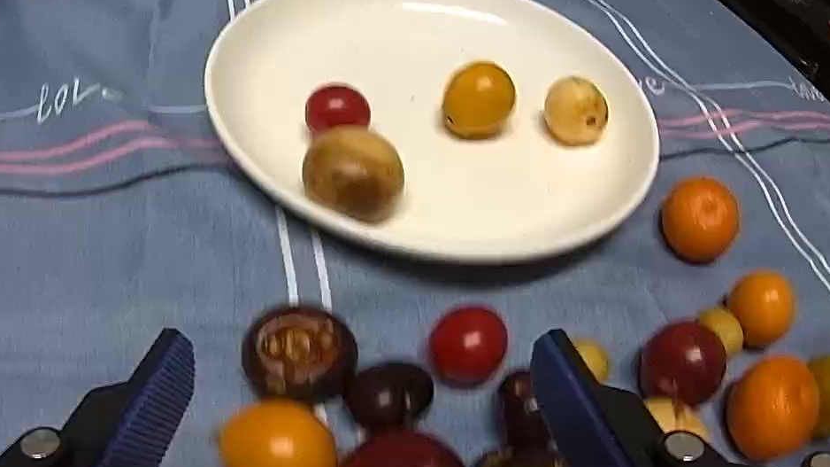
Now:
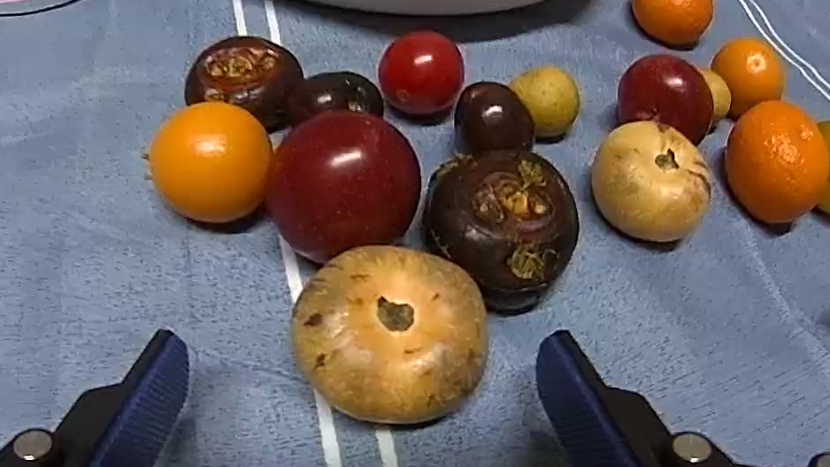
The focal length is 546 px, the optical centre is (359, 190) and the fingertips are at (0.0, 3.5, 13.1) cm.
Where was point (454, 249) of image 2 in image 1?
out of view
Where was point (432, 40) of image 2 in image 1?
[480, 318]
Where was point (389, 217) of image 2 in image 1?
out of view
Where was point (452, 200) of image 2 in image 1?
out of view
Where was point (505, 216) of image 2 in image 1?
out of view
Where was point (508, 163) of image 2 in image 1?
out of view
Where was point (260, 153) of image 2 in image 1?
[326, 456]
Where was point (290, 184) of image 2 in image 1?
out of view
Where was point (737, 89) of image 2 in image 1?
[750, 325]
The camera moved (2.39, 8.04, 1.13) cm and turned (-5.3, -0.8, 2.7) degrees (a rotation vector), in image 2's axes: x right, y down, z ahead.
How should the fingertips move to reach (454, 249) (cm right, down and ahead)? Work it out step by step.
In image 1: out of view, so can't triangulate
Depth: about 13.9 cm
Right of the camera = (x - centre x) * depth / focal length = (454 - 359) * 13.9 / 546 = 2.4 cm
Down from the camera = (y - centre y) * depth / focal length = (249 - 190) * 13.9 / 546 = 1.5 cm
From the fingertips = (right, down, depth) - fingertips = (2.4, 1.5, 13.9) - (0.0, 3.5, 13.1) = (2.4, -2.0, 0.8) cm
Is that point where the fingertips would close? maybe
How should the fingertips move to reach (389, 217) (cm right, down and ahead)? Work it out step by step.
In image 1: out of view, so can't triangulate
Depth: about 13.7 cm
Right of the camera = (x - centre x) * depth / focal length = (389 - 359) * 13.7 / 546 = 0.8 cm
Down from the camera = (y - centre y) * depth / focal length = (217 - 190) * 13.7 / 546 = 0.7 cm
From the fingertips = (right, down, depth) - fingertips = (0.8, 0.7, 13.7) - (0.0, 3.5, 13.1) = (0.8, -2.8, 0.6) cm
Is that point where the fingertips would close? no
